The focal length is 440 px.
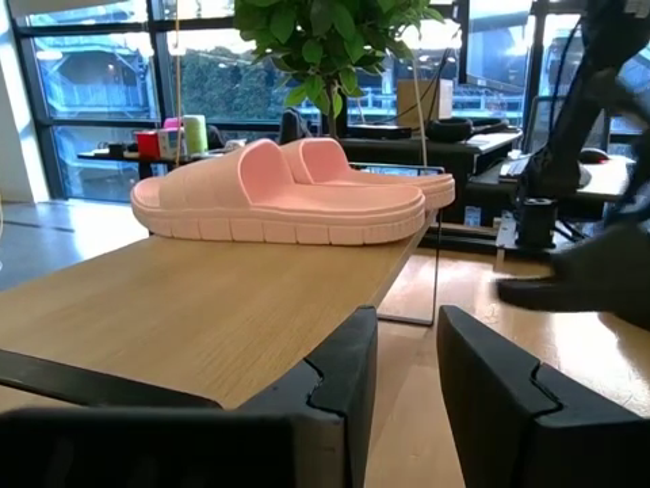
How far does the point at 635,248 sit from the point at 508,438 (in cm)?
35.4

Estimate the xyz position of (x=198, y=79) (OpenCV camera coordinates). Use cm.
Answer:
(-102.5, -134.9, 370.9)

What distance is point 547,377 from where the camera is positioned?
0.218 ft

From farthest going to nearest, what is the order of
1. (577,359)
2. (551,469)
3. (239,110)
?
(239,110) > (577,359) > (551,469)

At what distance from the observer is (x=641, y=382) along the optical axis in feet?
1.255

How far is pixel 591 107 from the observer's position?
0.551 m

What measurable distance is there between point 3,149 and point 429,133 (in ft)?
15.424

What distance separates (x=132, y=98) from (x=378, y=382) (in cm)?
427.6

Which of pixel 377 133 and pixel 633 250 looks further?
pixel 377 133

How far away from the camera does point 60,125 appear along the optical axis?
174.25 inches

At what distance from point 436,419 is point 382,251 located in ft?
0.509

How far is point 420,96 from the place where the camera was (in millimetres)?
1330

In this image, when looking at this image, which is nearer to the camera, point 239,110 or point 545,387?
point 545,387

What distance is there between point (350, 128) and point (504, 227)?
2.158 feet

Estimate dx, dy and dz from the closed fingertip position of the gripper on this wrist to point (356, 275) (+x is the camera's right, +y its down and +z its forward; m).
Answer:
(-0.001, -0.001, 0.159)

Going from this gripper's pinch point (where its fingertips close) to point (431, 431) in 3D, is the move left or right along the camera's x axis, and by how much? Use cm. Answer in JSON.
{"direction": "right", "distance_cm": 6.3}

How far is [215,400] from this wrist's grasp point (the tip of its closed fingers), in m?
0.075

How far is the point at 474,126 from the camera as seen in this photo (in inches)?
54.46

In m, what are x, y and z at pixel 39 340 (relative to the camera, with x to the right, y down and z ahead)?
(-0.115, 0.039, 0.189)

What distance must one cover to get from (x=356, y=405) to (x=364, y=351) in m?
0.015

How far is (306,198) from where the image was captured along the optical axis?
1.136 feet

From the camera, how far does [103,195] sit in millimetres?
4527

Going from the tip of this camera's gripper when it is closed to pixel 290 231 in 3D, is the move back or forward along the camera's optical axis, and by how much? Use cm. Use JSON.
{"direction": "forward", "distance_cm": 21.2}

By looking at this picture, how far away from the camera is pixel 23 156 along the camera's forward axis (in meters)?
4.473

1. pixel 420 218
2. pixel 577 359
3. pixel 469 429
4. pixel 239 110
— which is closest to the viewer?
pixel 469 429

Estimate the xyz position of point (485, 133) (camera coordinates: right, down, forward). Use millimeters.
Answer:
(520, -358, 1373)

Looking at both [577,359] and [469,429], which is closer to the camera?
[469,429]
